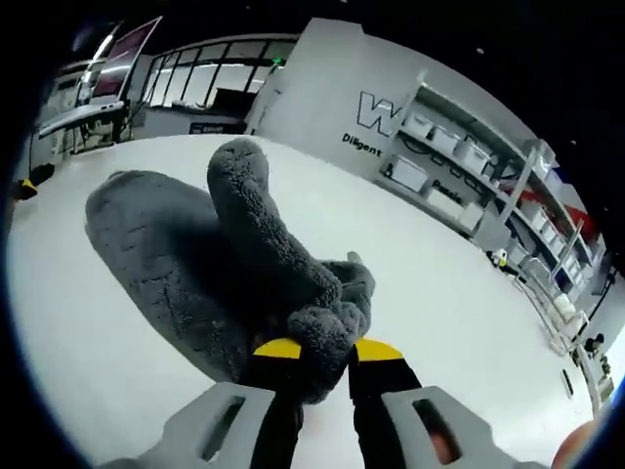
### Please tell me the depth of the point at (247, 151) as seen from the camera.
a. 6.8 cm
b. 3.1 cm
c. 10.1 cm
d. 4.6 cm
c

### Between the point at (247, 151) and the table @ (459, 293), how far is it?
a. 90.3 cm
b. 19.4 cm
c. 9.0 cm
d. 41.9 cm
d

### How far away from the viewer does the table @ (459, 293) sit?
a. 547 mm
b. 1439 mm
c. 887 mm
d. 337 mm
d

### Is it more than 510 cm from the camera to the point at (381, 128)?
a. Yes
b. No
b

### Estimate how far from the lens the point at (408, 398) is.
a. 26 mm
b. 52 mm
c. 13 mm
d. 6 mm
b

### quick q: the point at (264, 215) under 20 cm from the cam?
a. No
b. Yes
b

